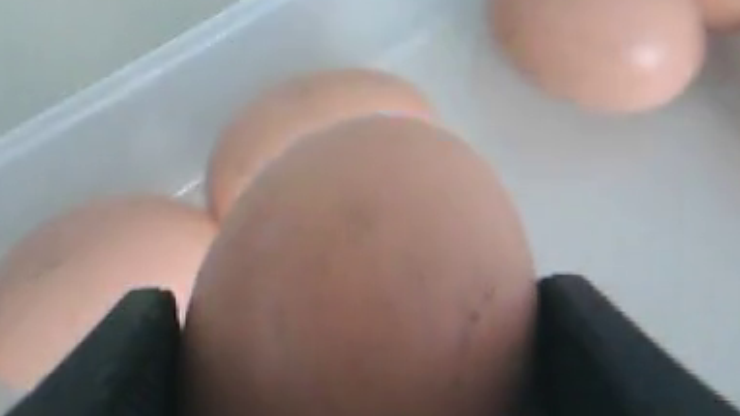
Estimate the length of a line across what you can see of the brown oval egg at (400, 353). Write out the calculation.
Physical size ≈ 3.7 cm
Edge pixels: (184, 348), (528, 357)
Apparent size = √((528 - 184)² + (357 - 348)²) = 344 px
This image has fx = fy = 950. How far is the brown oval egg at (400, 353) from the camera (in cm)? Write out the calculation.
Depth = focal length × physical size / apparent size = 950 × 3.7 / 344 = 10.2 cm
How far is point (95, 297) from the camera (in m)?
0.201
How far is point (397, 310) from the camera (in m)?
0.095
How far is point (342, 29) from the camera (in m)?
0.279
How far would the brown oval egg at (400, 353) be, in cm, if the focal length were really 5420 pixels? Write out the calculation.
Depth = focal length × physical size / apparent size = 5420 × 3.7 / 344 = 58.3 cm
